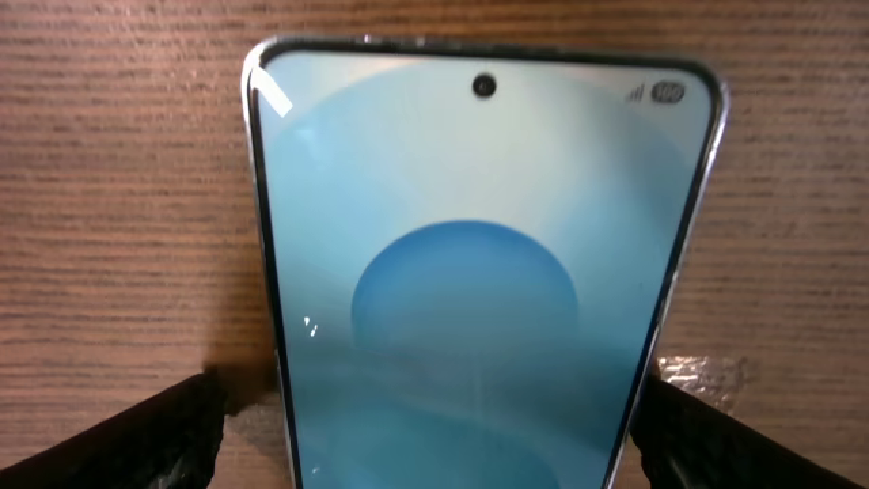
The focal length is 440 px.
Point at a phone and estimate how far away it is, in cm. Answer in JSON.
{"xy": [481, 174], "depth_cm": 7.2}
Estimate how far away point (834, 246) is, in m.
0.08
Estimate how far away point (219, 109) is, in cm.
7.3
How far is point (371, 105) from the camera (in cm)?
6.9
